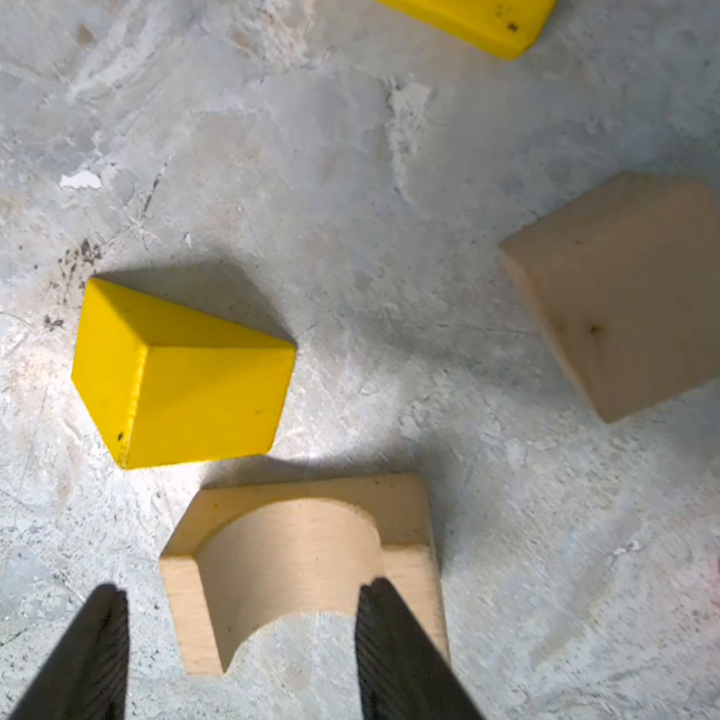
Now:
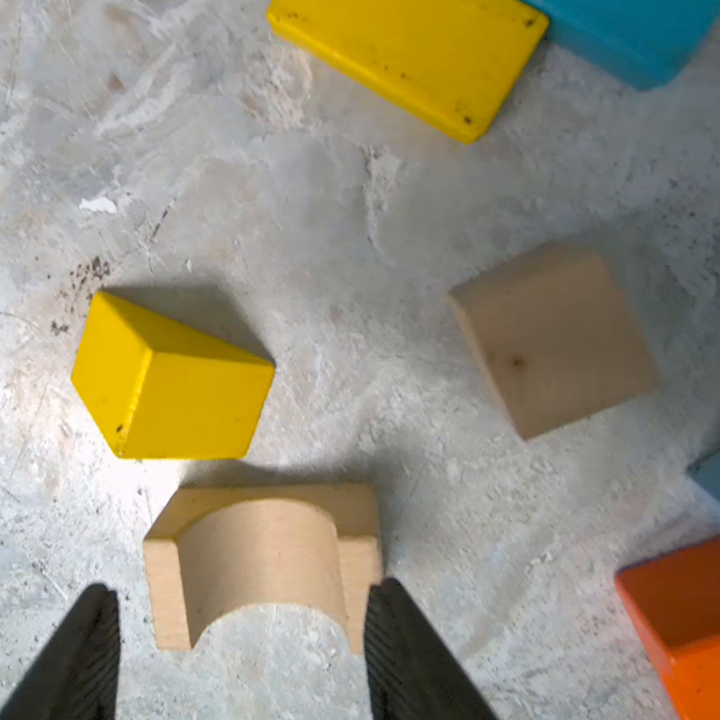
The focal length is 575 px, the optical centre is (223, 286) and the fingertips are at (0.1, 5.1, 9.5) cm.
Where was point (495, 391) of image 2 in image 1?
[562, 359]
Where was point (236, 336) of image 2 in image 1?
[248, 317]
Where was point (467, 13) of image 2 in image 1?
out of view
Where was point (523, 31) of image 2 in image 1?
out of view
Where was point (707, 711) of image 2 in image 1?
out of view
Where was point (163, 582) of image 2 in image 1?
[185, 603]
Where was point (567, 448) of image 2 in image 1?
[654, 419]
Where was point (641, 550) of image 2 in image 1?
out of view
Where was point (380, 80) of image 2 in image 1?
out of view
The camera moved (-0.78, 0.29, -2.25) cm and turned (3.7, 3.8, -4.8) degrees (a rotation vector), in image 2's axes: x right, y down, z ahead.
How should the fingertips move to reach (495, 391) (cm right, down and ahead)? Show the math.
In image 1: (562, 359)
Lens distortion: small, but non-square pixels can throw off triangulation
Estimated depth ≈ 12.6 cm
Right of the camera ≈ 6.0 cm
Down from the camera ≈ 2.1 cm
Offset = (right, down, depth) − fingertips = (6.0, 2.1, 12.6) − (0.1, 5.1, 9.5) = (5.9, -3.0, 3.1) cm
Between the fingers? no
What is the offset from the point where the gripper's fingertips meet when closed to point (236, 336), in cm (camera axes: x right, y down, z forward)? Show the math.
In image 1: (248, 317)
Lens distortion: small
Corrected for the turn = (248, 317) rotated by (-3.7, -3.8, 4.8) degrees = (206, 355)
Shift in x = 206 − 236 = -30 px
Pixels from centre = 206 − 223 = -17 px
Depth = (focal length × move right − pixels from centre × move ahead) ÷ shift = (575 × (-0.78) − (-17) × (-2.25)) ÷ (-30) = (-448.5 − 38.25) ÷ (-30) = -486.75 ÷ (-30) = 16.2 cm
Right of the camera = (x − centre x) × depth ÷ focal length = (236 − 223) × 16.2 ÷ 575 = 0.4 cm
Down from the camera = (y − centre y) × depth ÷ focal length = (336 − 286) × 16.2 ÷ 575 = 1.4 cm
Offset = (right, down, depth) − fingertips = (0.4, 1.4, 16.2) − (0.1, 5.1, 9.5) = (0.3, -3.7, 6.7) cm
Between the fingers? no
